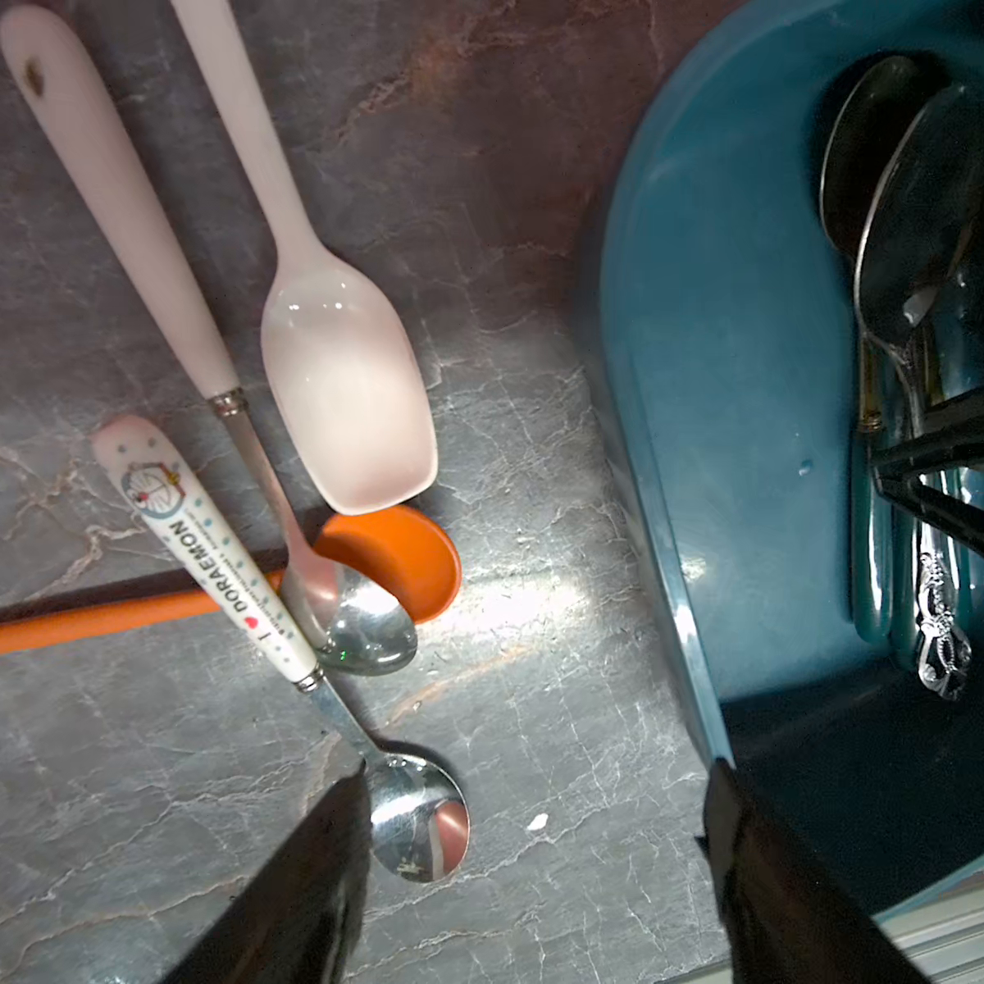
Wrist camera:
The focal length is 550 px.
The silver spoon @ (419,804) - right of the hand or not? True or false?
False.
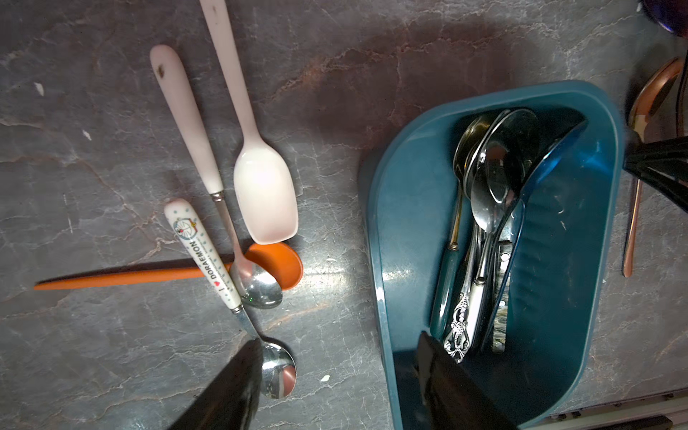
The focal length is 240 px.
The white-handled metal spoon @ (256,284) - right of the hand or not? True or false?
False.
